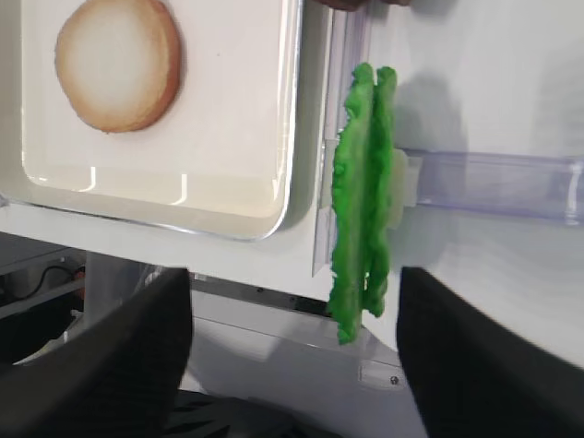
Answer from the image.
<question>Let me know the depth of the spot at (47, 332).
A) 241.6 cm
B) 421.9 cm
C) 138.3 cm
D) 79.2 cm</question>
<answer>C)</answer>
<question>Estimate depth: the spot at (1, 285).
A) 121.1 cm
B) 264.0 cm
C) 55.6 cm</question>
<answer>A)</answer>
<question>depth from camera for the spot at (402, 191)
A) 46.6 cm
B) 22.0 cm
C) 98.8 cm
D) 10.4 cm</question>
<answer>B)</answer>
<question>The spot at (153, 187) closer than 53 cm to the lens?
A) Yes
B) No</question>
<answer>A)</answer>
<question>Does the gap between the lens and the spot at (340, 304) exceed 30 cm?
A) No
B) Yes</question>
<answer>A)</answer>
